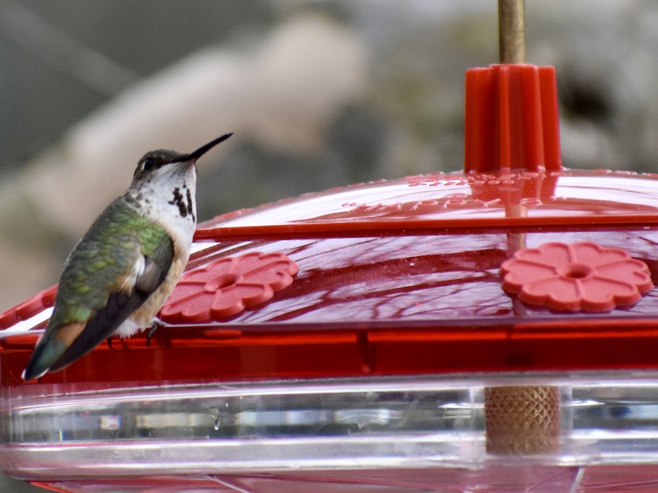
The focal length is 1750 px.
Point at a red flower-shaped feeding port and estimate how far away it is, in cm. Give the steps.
Position in the image: (575, 276)
Edge pixels: (500, 273), (651, 283)
Apparent span = sqrt((651 - 500)^2 + (283 - 273)^2) = 151 px
Actual span: about 3.5 cm
Depth = focal length * actual span / apparent span = 1750 * 3.5 / 151 = 40.6 cm
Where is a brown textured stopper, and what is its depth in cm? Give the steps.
Position in the image: (521, 420)
Edge pixels: (486, 424), (559, 415)
Apparent span = sqrt((559 - 486)^2 + (424 - 415)^2) = 74 px
Actual span: about 1.8 cm
Depth = focal length * actual span / apparent span = 1750 * 1.8 / 74 = 42.6 cm
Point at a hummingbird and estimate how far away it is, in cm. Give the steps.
Position in the image: (124, 261)
Edge pixels: (29, 380), (226, 133)
Apparent span = sqrt((226 - 29)^2 + (380 - 133)^2) = 316 px
Actual span: about 8.4 cm
Depth = focal length * actual span / apparent span = 1750 * 8.4 / 316 = 46.5 cm
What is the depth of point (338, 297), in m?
0.408
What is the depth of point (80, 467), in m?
0.441
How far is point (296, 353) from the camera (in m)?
0.393
